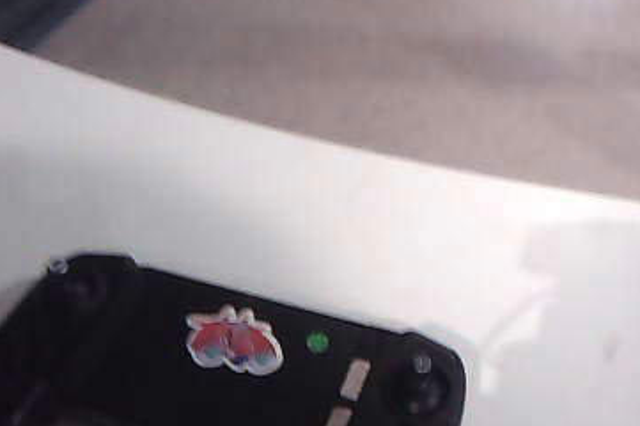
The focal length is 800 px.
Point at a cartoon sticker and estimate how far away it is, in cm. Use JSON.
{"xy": [231, 338], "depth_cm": 38.8}
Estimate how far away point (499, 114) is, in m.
1.645
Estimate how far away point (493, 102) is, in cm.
167.4
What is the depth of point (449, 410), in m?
0.355
